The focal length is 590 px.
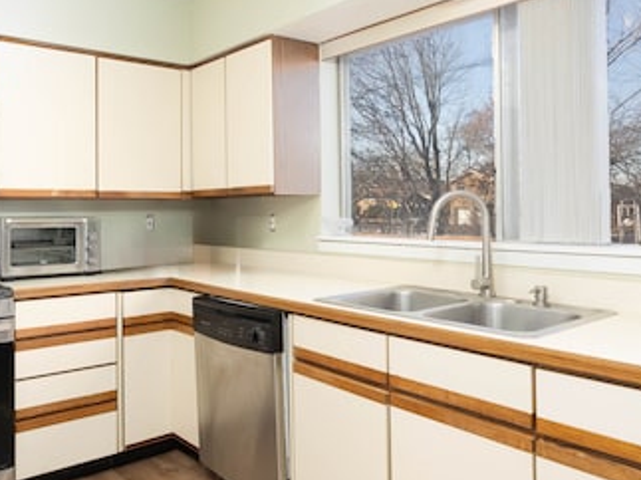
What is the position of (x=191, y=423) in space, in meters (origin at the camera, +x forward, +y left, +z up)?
(2.90, 0.64, -0.90)

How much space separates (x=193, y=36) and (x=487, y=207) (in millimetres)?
2141

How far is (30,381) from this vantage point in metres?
2.53

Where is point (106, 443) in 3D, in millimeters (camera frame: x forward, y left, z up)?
(2778, 1028, -964)

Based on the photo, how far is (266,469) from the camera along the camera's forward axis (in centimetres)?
237

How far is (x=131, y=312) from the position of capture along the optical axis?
2846 mm

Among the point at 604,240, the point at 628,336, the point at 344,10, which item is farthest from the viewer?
the point at 344,10

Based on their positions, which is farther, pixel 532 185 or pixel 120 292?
pixel 120 292

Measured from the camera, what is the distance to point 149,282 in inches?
114

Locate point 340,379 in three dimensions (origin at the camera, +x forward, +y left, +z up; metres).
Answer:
(2.08, -0.06, -0.48)

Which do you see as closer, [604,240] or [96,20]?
[604,240]

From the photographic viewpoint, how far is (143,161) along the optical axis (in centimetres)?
330

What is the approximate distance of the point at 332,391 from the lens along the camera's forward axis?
211cm

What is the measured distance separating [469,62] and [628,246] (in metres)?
1.02

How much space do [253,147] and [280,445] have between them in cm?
149

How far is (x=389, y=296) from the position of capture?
254 cm

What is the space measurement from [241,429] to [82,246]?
1299 millimetres

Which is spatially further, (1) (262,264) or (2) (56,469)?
(1) (262,264)

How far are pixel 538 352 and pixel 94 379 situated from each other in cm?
204

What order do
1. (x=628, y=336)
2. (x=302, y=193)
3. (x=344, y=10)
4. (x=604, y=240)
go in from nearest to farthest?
(x=628, y=336), (x=604, y=240), (x=344, y=10), (x=302, y=193)

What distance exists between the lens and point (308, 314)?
2182mm

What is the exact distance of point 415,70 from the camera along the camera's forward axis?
283cm

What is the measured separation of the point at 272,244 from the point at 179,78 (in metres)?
1.17
